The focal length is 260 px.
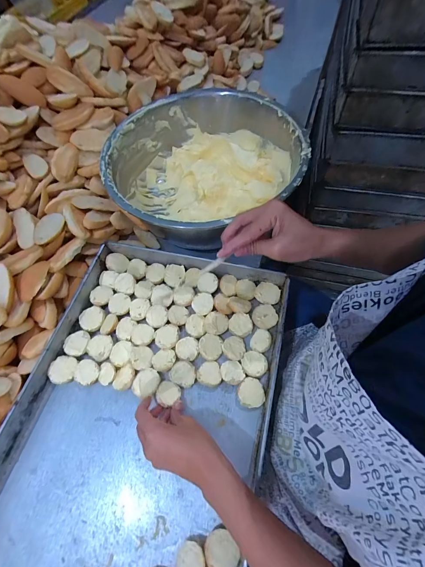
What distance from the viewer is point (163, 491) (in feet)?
1.206

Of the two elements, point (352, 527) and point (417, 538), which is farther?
point (352, 527)

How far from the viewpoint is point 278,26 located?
1.071 m

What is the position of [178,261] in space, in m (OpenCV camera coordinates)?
(-0.065, -0.042, 0.505)

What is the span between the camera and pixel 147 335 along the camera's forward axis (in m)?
0.454

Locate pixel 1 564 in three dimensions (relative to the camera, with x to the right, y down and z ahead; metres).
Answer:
(-0.275, 0.365, 0.339)

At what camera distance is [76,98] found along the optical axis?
532mm

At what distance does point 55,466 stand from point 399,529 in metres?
0.432

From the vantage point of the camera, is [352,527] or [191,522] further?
[191,522]

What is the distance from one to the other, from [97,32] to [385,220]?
0.796 m

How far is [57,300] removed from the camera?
0.477 m

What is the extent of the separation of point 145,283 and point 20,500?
0.366 metres

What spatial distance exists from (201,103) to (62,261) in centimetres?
45.6

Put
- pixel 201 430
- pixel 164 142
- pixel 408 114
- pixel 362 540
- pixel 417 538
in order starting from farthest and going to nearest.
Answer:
1. pixel 164 142
2. pixel 408 114
3. pixel 201 430
4. pixel 362 540
5. pixel 417 538

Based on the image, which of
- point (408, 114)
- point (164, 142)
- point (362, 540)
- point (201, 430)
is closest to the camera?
point (362, 540)

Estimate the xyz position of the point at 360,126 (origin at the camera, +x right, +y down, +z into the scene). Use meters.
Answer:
(0.243, -0.257, 0.429)

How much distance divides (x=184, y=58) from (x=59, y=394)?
878 millimetres

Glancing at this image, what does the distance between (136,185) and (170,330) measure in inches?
13.90

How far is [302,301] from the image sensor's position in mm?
499

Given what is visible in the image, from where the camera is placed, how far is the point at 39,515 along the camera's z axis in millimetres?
362

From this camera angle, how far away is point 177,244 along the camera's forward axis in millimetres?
530

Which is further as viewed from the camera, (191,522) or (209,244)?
(209,244)

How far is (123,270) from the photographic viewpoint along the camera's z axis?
527 mm
